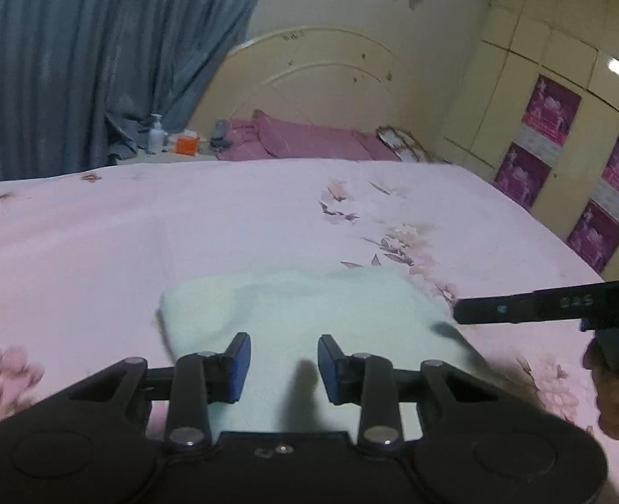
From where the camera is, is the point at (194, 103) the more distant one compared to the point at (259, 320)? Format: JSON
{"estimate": true}
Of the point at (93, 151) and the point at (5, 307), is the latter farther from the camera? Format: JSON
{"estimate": false}
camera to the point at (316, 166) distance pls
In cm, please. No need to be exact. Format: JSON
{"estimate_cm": 51}
